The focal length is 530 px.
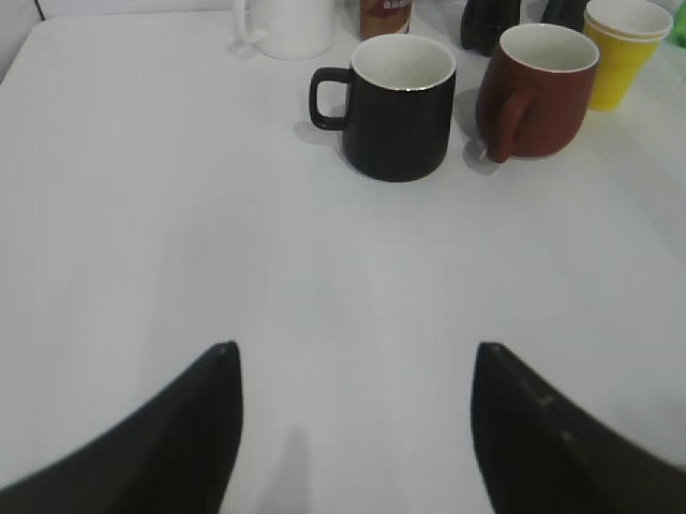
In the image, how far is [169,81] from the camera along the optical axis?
0.526 meters

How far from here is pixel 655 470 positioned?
7.0 cm

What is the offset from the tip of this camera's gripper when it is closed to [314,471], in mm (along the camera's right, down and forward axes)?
(-18, 86, 156)

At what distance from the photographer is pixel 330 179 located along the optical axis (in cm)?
43.1

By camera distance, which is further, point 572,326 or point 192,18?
point 192,18

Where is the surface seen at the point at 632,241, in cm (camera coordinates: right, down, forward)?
(21.3, 0.2, 39.0)

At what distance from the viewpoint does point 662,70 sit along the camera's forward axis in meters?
0.555

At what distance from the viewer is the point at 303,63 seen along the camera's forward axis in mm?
554

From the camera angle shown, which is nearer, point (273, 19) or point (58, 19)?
point (273, 19)

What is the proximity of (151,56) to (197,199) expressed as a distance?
235mm

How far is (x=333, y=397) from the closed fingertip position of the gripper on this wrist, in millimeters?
192

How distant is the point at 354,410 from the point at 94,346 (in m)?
0.163

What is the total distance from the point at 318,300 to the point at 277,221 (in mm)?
80

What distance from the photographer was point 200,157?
0.448 m

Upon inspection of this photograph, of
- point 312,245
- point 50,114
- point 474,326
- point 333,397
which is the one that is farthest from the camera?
point 50,114

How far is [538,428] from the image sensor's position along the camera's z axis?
0.083 metres

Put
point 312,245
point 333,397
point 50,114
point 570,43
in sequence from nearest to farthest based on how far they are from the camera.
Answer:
point 333,397 < point 312,245 < point 570,43 < point 50,114

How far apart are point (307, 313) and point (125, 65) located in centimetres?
36.3

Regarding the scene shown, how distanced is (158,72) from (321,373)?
0.376m

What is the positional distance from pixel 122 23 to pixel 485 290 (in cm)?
51.1

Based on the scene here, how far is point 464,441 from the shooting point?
11.33 inches

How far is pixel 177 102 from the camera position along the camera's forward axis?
0.502 m

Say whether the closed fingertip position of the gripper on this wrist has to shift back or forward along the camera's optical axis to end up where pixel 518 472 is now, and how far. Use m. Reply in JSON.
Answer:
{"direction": "back", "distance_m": 0.029}

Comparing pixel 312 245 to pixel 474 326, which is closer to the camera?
pixel 474 326

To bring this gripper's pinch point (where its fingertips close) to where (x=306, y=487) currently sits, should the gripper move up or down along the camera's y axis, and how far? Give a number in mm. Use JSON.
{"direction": "down", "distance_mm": 92}

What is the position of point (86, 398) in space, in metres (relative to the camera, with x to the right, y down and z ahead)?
(-0.145, 0.090, 0.301)

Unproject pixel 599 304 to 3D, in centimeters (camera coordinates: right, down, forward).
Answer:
(16.9, 4.3, 35.1)
